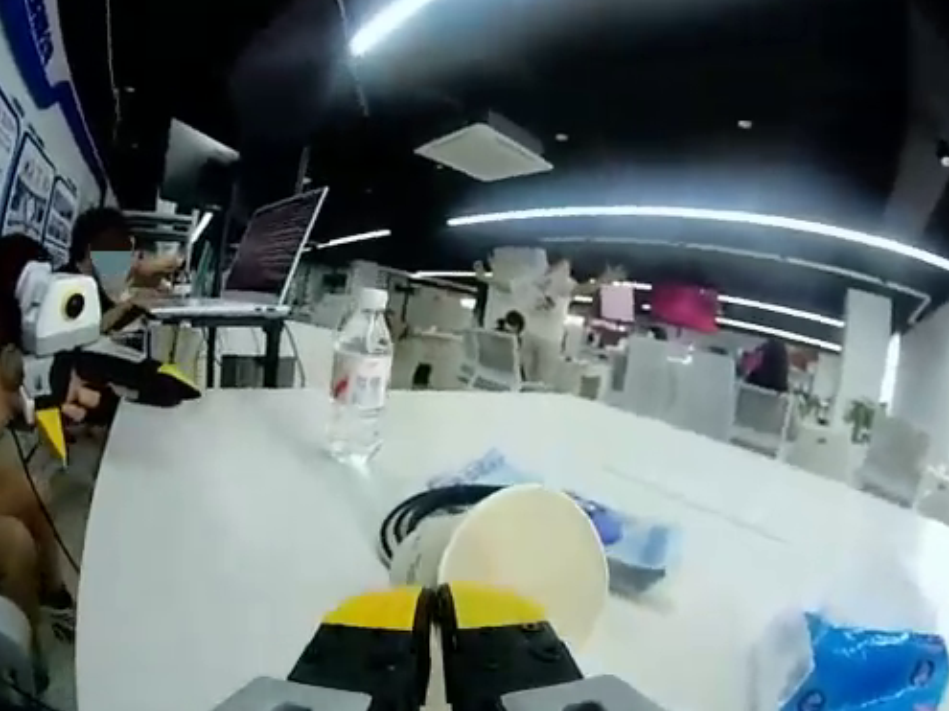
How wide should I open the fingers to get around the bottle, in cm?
5.5 cm
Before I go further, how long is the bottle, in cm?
17.6 cm
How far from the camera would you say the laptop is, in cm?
75.3 cm
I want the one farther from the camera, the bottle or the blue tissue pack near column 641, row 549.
the bottle
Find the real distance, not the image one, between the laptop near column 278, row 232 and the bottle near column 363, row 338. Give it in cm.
53.3 cm
